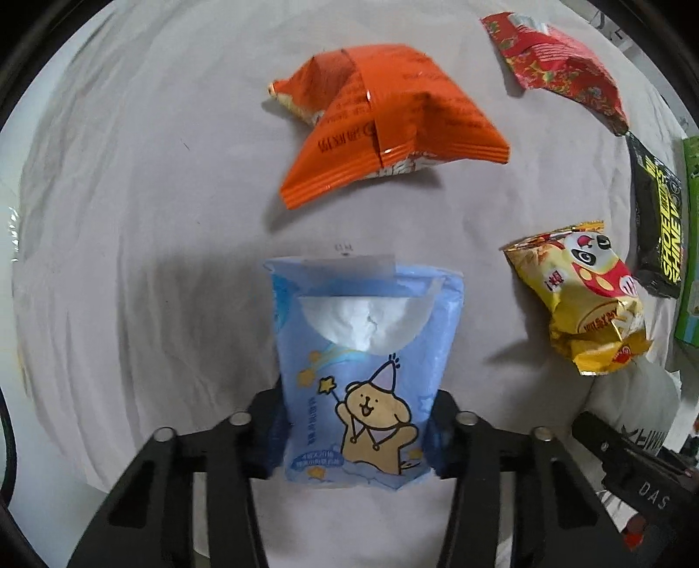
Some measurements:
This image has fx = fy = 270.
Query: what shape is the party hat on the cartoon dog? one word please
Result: triangle
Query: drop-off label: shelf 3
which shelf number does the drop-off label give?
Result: the label says shelf 3.
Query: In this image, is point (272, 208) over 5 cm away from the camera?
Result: yes
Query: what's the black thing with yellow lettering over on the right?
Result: it's a small packet that looks like a shoe shine wipe.
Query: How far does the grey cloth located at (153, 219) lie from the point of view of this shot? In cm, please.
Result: 10.5 cm
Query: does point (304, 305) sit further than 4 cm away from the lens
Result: yes
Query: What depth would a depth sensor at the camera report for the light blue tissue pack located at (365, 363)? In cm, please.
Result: 7.6 cm
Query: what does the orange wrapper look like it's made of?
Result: it looks like it's made of thin, shiny plastic.
